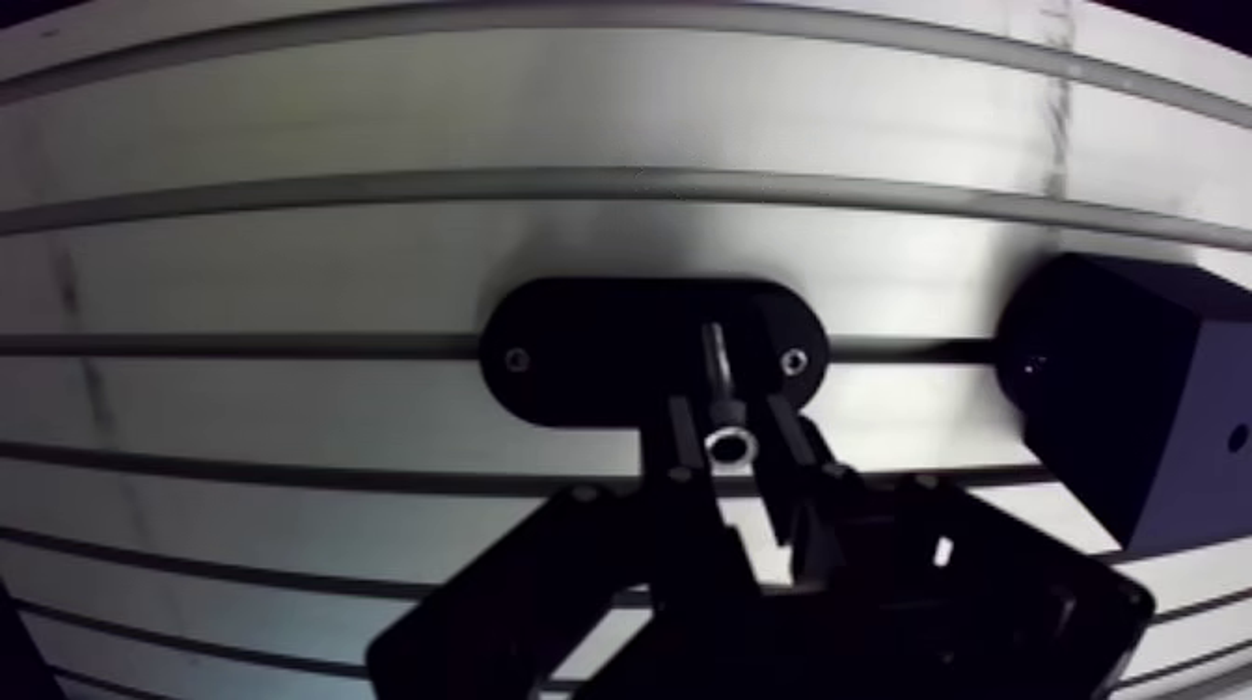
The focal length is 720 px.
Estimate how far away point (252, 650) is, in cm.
27.3
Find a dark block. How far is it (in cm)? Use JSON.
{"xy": [1124, 360], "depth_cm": 17.1}
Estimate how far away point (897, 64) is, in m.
0.184
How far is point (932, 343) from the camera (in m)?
0.225
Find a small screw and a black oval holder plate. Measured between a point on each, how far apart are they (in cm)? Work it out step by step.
Small screw: at (792, 358), depth ≈ 20.9 cm
Black oval holder plate: at (589, 347), depth ≈ 20.6 cm
Difference in the image plane ≈ 6.1 cm
Depth difference = 20.9 − 20.6 = 0.3 cm
Straight-line distance = √(difference in the image plane² + depth difference²) = √(6.1² + 0.3²) = 6.1 cm
